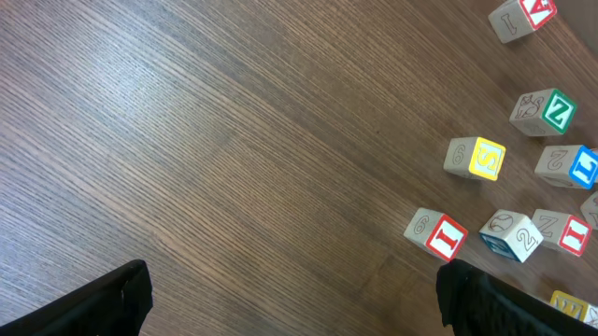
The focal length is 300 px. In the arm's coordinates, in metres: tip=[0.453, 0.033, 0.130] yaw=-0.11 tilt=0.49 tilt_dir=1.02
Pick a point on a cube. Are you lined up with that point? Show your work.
Cube: pixel (509, 233)
Spot straight below the gripper: (258, 209)
Error right in the picture ≈ 0.209 m
Error up in the picture ≈ -0.021 m
Picture right, in the arm's axes = (cos(yaw), sin(yaw)) = (cos(-0.11), sin(-0.11)) = (0.994, -0.110)
Picture up, in the arm's axes = (-sin(yaw), cos(yaw)) = (0.110, 0.994)
Move = error right * picture right + error up * picture up = 0.209 * (0.994, -0.110) + (-0.021) * (0.110, 0.994) = (0.205, -0.044) m
New position = tip + move = (0.453, 0.033) + (0.205, -0.044) = (0.658, -0.011) m
Distance to move = sqrt(0.205^2 + (-0.044)^2) = 0.210 m
Lined up (within 0.02 m)? 0.210 >= 0.02, so no
